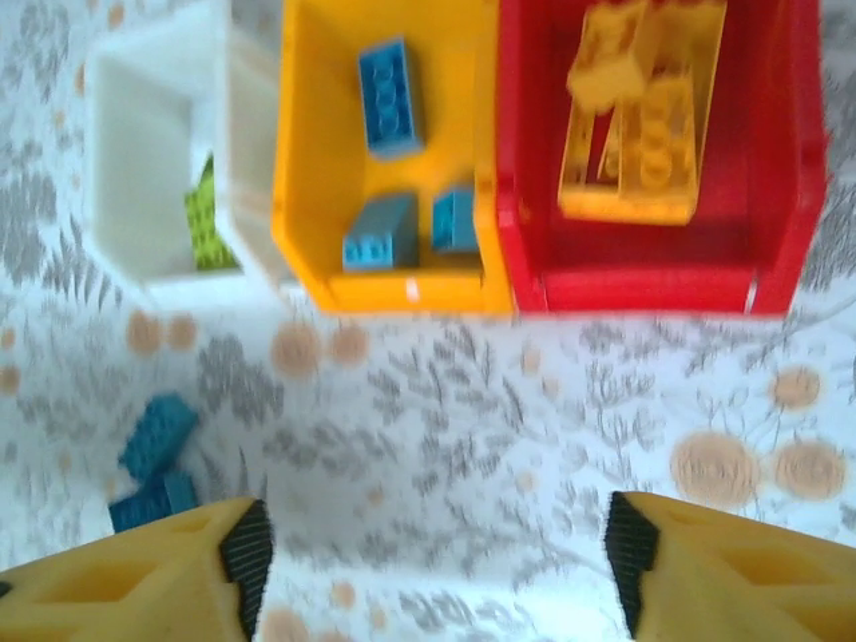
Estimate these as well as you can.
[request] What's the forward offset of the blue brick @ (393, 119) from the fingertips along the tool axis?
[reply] 26.5 centimeters.
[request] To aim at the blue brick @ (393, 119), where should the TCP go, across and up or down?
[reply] Left by 2.2 centimeters, then up by 4.9 centimeters.
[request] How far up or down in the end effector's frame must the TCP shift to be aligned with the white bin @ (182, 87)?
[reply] Up by 6.6 centimeters.
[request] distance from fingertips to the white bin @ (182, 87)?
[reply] 40.1 centimeters.
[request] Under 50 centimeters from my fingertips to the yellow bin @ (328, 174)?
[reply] Yep.
